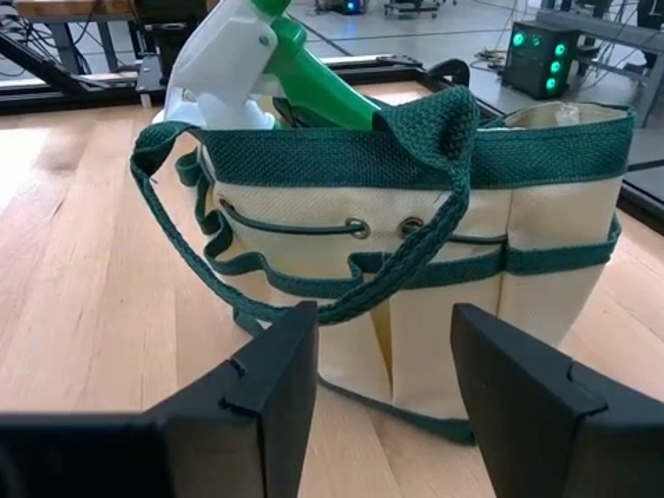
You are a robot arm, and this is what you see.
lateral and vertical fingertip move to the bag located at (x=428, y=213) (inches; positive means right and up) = [+0.6, +0.5]
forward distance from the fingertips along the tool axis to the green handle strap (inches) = 1.6
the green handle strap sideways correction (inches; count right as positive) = +0.6
